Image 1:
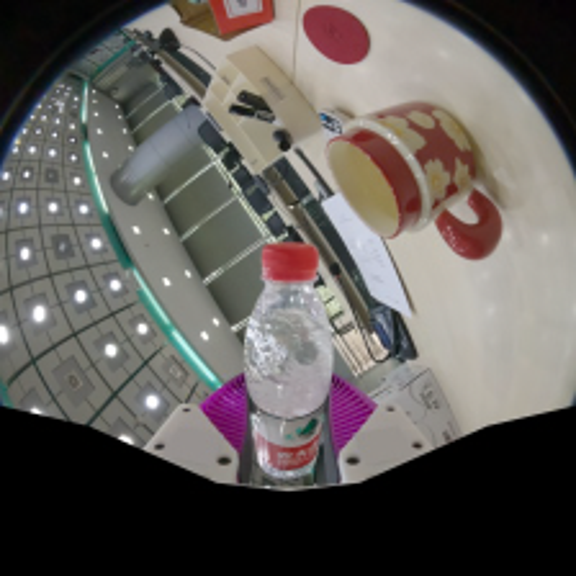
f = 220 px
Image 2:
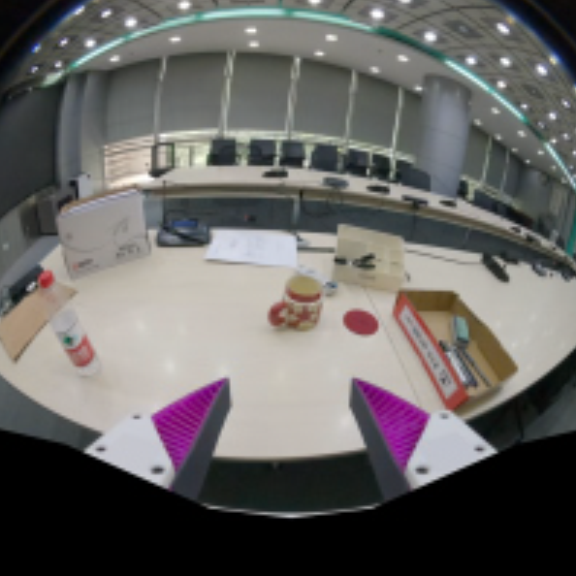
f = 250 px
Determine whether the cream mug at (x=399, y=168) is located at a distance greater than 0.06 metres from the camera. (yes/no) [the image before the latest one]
Yes.
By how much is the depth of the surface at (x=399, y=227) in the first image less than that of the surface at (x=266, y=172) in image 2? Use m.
1.85 metres.
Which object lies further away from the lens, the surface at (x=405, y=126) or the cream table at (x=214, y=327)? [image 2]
The surface at (x=405, y=126).
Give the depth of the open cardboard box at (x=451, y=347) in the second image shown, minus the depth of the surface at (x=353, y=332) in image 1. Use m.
-4.47 metres.
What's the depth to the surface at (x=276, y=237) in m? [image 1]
4.87 metres.
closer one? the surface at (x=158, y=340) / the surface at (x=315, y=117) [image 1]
The surface at (x=315, y=117).
